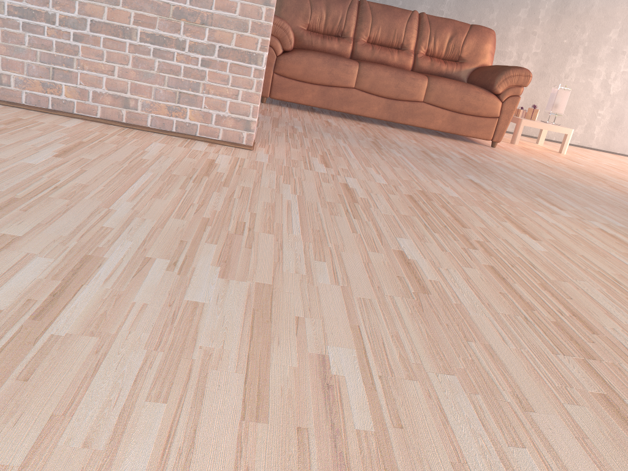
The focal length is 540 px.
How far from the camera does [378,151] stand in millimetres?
3134

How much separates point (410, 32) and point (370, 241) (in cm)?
378

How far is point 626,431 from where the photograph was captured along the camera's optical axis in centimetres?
89

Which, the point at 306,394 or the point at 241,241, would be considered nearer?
the point at 306,394

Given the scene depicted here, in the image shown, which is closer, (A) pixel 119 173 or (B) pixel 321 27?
(A) pixel 119 173

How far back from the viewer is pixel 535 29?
230 inches

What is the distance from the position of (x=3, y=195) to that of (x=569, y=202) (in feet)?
8.24

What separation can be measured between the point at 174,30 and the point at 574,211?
1.98 m

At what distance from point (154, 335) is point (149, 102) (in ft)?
5.58

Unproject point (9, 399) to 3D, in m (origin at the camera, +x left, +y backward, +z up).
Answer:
(0.38, -0.68, -0.21)

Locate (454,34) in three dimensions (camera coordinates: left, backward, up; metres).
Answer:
(-1.25, -4.85, 1.80)

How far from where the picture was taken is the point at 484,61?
490cm

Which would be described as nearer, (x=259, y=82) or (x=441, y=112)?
(x=259, y=82)

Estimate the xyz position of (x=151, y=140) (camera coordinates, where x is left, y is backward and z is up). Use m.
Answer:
(0.67, -2.24, 0.39)

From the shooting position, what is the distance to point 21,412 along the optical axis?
0.67 m

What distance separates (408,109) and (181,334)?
12.3 feet

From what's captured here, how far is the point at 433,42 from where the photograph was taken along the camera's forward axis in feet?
15.9

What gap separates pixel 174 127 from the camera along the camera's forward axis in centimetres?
239

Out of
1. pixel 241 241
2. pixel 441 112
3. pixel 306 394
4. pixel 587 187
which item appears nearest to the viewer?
pixel 306 394

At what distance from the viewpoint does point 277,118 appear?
11.9 ft

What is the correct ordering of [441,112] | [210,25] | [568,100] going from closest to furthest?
[210,25], [441,112], [568,100]

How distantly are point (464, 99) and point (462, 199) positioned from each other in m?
2.24

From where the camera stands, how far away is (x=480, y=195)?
8.20 ft
